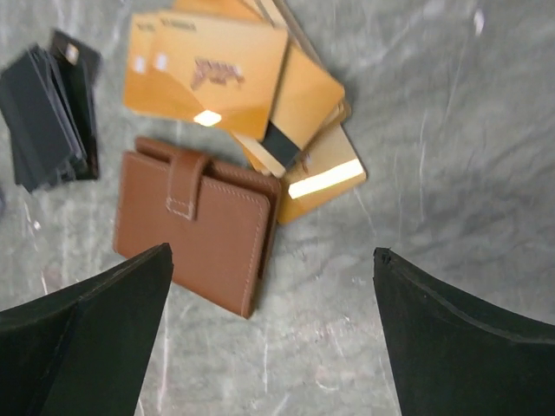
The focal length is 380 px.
Input: Measured from the camera, is the spot at pixel 211,351 farther than the spot at pixel 303,242? Answer yes or no.
Output: yes
Input: What's the depth of the spot at pixel 72,254 in this frame? No need to be exact.
Output: approx. 29 centimeters
Input: Can you tell if the spot at pixel 304,199 is closer to the camera than the spot at pixel 505,328? Answer yes or no.
Output: no
Input: Give the depth of the spot at pixel 221,88 relative to the camera. No need to be exact.
Output: approx. 20 centimeters
Input: In this picture, how far from the camera is the spot at pixel 255,113? No need to be exact.
Output: approx. 19 centimeters
Input: In the actual world, the spot at pixel 505,328 is how far from the spot at pixel 72,254? No need to be exact.
Output: approx. 30 centimeters
Input: Length of the straight line joining the spot at pixel 304,199 and the spot at pixel 303,242? No need to be exact.
Output: approx. 2 centimeters
Input: How far is the spot at pixel 221,88 away from the spot at pixel 211,351? No need to be exact.
Output: approx. 16 centimeters
